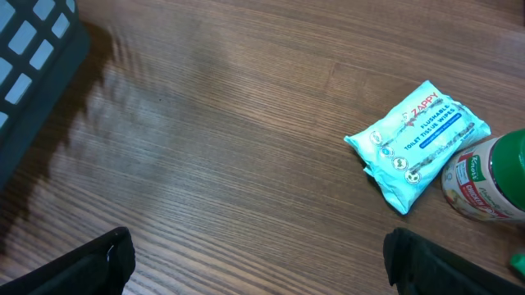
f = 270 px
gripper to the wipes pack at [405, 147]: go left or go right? right
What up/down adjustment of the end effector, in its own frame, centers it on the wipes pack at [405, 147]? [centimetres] down by 3.3 centimetres
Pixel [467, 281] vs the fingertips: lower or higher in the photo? lower
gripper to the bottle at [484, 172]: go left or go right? right
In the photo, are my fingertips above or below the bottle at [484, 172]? below
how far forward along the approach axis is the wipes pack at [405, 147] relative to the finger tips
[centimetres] 14.6 centimetres
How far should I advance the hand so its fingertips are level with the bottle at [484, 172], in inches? 4.1 inches
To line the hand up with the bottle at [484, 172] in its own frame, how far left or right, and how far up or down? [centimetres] right by 17.3 centimetres, down by 3.5 centimetres
